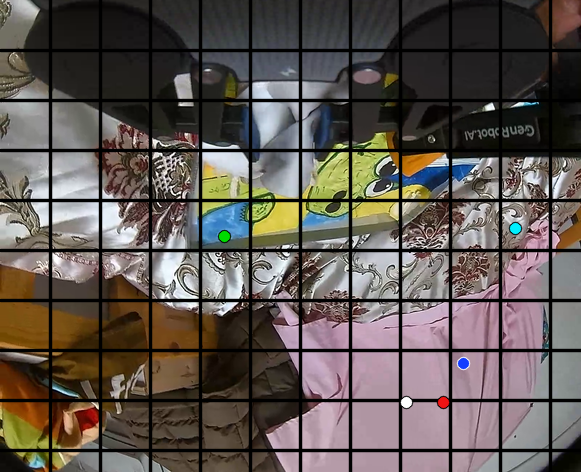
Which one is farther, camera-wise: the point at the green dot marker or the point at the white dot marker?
That's the point at the white dot marker.
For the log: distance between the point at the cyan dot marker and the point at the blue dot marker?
The distance is about 63.8 centimeters.
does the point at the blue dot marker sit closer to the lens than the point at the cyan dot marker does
no
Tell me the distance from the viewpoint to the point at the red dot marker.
Somewhere near 72.6 centimeters.
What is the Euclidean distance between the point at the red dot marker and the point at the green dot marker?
Roughly 104.9 centimeters.
